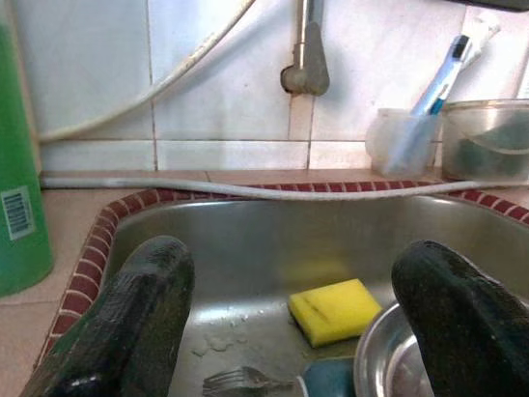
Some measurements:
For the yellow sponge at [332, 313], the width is sixty-three millimetres.
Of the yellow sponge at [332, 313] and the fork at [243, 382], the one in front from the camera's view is the fork.
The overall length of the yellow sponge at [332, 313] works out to ninety-two millimetres.
